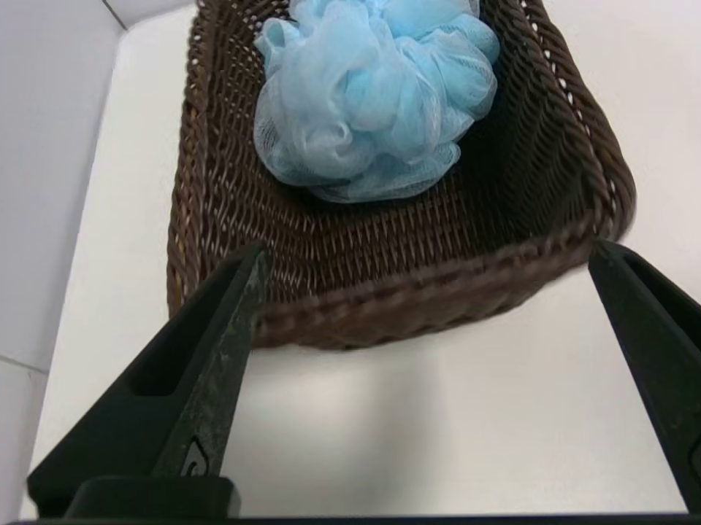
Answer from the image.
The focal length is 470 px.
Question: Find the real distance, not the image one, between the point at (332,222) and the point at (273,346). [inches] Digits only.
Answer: 5.8

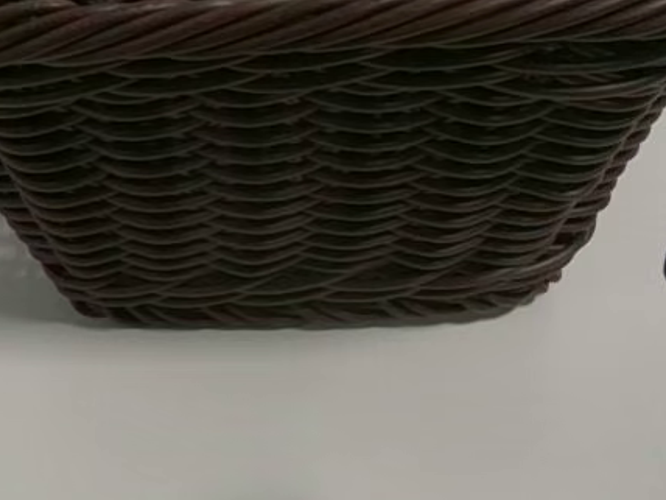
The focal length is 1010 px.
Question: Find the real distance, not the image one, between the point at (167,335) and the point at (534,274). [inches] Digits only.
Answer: 3.7

